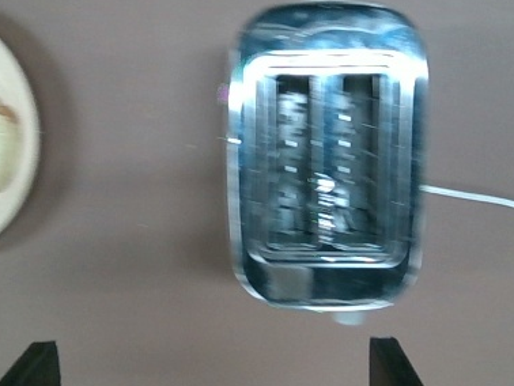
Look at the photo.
L/R offset to the toaster seen at <328, 170> from the tips? No need to be exact.
right: 7 cm

how far is the toaster seen at <328, 170> in front of gripper along the direction its pointing
No need to be exact.
approx. 25 cm

Seen from my wrist camera, is the toaster seen at <328, 170> above or below my line, and how far? No need to be exact.
up: 2 cm

